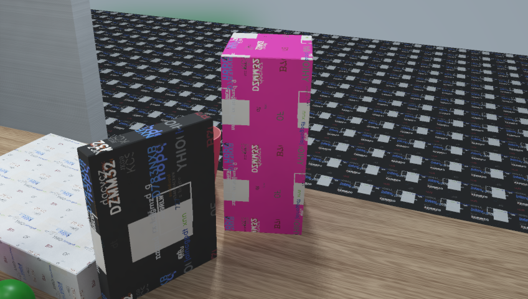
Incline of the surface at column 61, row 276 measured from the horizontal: 90 degrees
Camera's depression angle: 27 degrees
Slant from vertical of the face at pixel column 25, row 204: 90 degrees
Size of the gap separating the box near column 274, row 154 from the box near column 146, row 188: 0.035 m
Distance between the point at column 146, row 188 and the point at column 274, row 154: 0.139 m
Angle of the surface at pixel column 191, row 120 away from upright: 89 degrees
